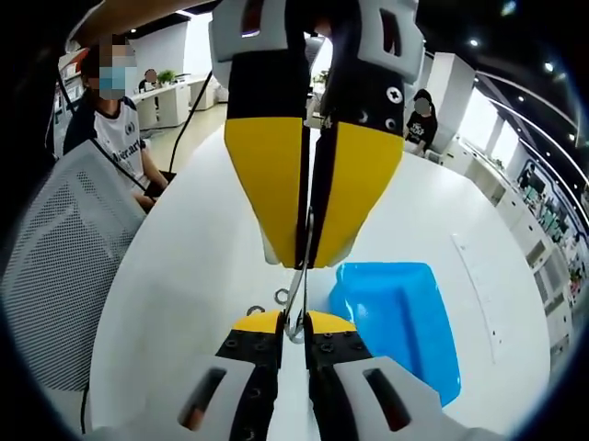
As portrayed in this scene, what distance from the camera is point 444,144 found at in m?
1.57

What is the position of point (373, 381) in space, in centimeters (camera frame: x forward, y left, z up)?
(4.7, -2.7, -5.5)

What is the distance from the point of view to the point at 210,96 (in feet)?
10.16

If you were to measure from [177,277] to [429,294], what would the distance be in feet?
0.95

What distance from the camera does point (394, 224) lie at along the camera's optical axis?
31.3 centimetres

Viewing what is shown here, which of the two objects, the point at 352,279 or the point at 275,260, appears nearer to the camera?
the point at 275,260

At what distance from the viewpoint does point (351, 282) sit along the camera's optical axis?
0.19 m

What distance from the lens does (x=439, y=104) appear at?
95.69 inches

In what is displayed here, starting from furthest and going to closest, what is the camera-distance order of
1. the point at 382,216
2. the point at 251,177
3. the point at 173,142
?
the point at 173,142 > the point at 382,216 > the point at 251,177

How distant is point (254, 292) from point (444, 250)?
340mm

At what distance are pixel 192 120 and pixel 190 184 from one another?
3.34 m

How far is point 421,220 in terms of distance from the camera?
33.9 centimetres

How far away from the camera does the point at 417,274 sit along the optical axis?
19.4 centimetres

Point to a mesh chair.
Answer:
(64,277)

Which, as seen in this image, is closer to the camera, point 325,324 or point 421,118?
point 325,324

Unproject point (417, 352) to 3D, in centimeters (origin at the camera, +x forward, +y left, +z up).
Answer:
(15.6, -13.9, -14.8)

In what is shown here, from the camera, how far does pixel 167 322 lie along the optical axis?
0.488ft

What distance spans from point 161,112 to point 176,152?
4.473 feet
